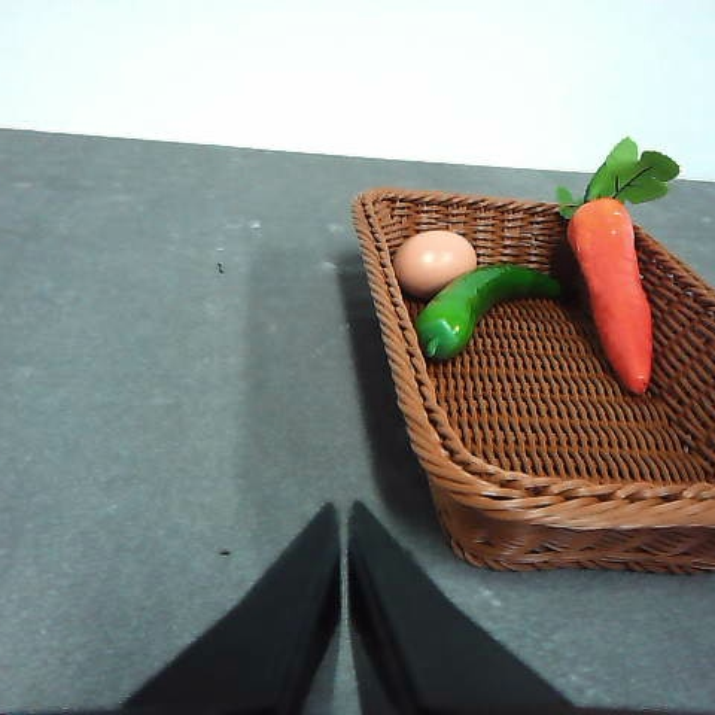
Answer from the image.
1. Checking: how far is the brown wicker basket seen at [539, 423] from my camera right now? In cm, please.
35cm
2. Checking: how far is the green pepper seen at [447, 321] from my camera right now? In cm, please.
37cm
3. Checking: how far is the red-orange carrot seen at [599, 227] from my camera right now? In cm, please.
43cm
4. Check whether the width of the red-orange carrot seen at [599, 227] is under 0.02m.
no
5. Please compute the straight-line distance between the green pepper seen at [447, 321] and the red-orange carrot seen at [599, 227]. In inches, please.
5in
